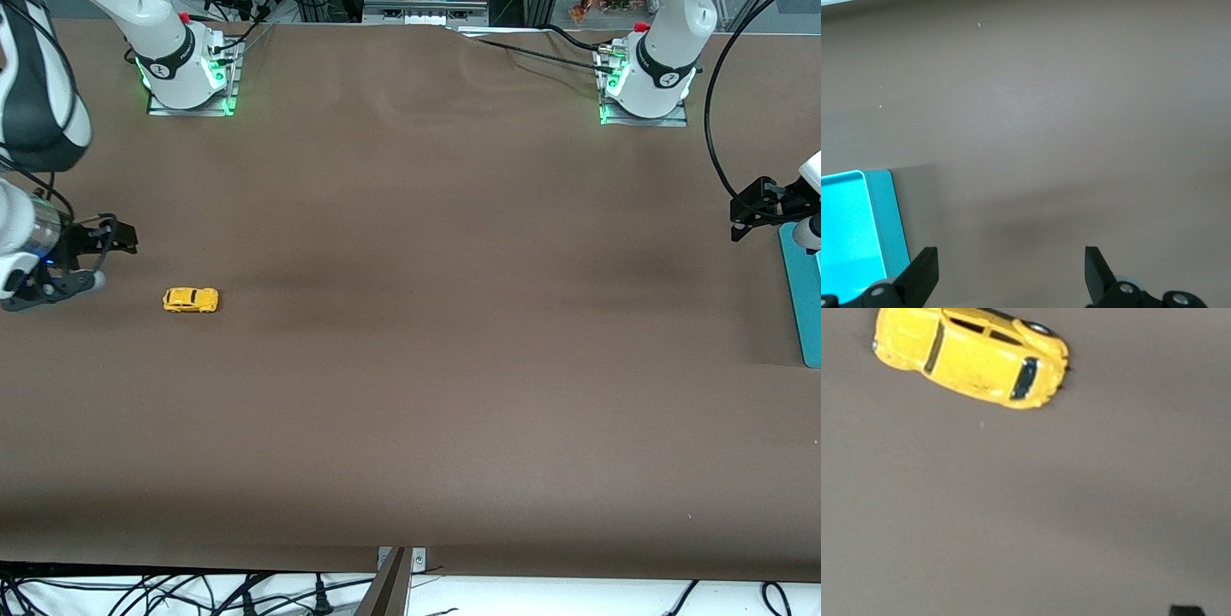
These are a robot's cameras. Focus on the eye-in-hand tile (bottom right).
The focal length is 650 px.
Q1. how long is the car at (972, 344) actually, not in the image
Answer in a sentence.
A1. The length of the car at (972, 344) is about 4.2 inches.

Q2. Ignore everything else; how wide is the car at (972, 344)? Answer in a sentence.
A2. The width of the car at (972, 344) is 1.9 inches.

